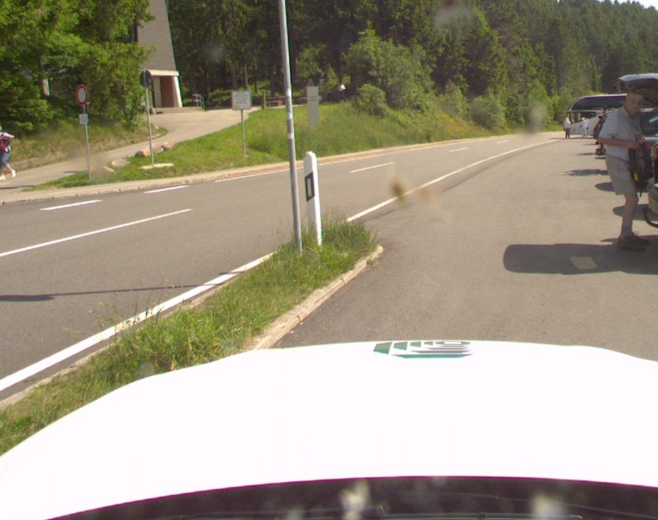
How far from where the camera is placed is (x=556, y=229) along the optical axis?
25.2ft

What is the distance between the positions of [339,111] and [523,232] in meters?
34.4

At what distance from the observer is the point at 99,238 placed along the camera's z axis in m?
8.64

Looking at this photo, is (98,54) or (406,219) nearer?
(406,219)

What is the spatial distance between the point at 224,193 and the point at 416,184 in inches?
170

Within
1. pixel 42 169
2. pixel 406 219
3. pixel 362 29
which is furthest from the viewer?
pixel 362 29

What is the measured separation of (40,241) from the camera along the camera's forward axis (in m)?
8.78

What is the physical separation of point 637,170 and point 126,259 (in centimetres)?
581

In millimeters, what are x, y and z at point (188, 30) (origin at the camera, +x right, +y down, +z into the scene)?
(-15246, -24406, 63400)

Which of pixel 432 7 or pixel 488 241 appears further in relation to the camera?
pixel 432 7

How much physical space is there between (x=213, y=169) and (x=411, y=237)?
16.0m

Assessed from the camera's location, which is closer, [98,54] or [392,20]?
[98,54]

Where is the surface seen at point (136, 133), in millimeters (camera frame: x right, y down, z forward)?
(-9170, -6086, 29661)

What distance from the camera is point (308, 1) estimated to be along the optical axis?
62.4 meters

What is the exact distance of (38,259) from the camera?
7553 millimetres

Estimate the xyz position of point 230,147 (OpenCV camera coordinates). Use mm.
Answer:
(-4178, -4817, 26137)

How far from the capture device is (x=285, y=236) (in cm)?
797

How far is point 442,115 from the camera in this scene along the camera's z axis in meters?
56.6

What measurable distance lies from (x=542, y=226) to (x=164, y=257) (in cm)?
479

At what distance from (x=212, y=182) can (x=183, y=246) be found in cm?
1008

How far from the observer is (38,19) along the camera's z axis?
61.4 ft

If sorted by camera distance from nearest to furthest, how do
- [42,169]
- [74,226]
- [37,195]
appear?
[74,226] → [37,195] → [42,169]

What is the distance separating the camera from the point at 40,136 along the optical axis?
78.2 feet
